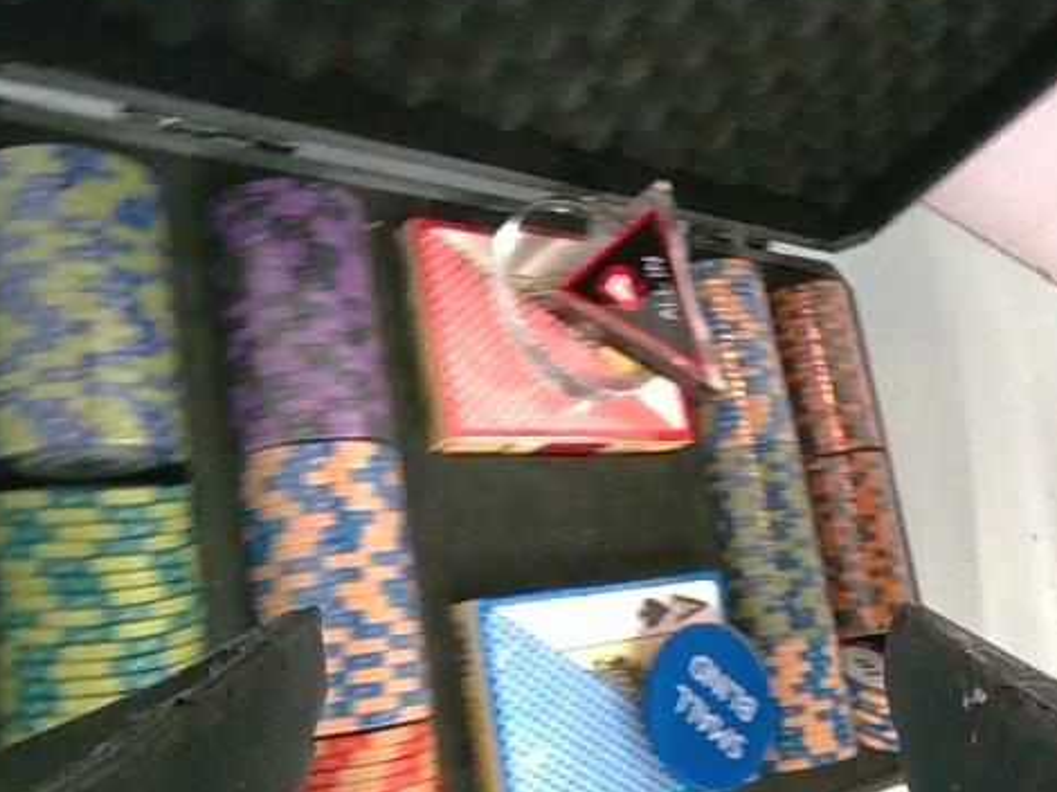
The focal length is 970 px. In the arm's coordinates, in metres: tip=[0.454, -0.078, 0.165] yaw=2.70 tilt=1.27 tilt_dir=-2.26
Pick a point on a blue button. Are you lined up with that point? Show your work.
Blue button: at (707, 687)
Where the gripper would land, going straight down: (362, 693)
Gap right in the picture ≈ 0.104 m
Gap up in the picture ≈ 0.009 m
Picture right, in the arm's axes = (cos(yaw), sin(yaw)) = (cos(2.70), sin(2.70)) = (-0.904, 0.427)
Picture up, in the arm's axes = (-sin(yaw), cos(yaw)) = (-0.427, -0.904)
Move = gap right × picture right + gap up × picture up = 0.104 × (-0.904, 0.427) + 0.009 × (-0.427, -0.904) = (-0.098, 0.036) m
Target = tip + move = (0.454, -0.078) + (-0.098, 0.036) = (0.356, -0.042) m
Length of the move = √((-0.098)² + 0.036²) = 0.104 m
Lined up (within 0.02 m)? 0.104 ≥ 0.02, so no
